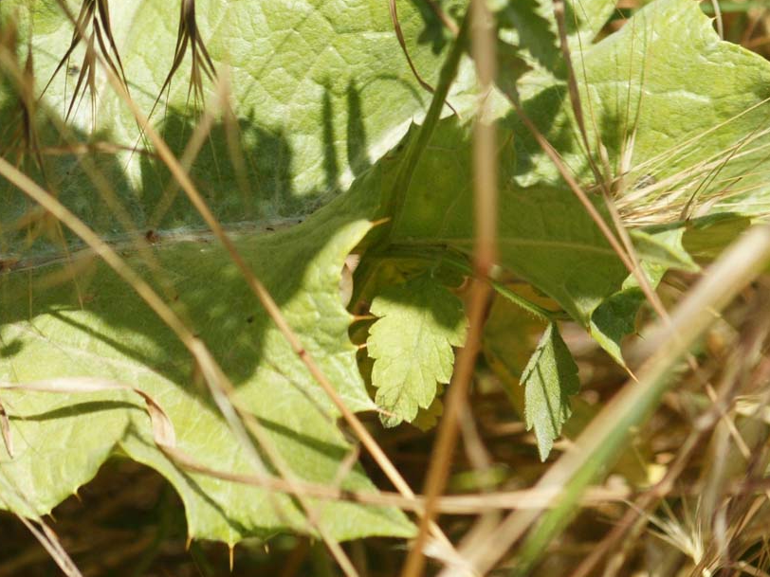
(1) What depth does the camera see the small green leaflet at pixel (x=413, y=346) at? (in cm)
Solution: 29.9 centimetres
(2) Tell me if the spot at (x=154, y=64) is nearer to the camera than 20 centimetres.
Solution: nope
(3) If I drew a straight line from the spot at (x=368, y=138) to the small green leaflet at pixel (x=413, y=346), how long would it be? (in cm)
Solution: 4.7 centimetres
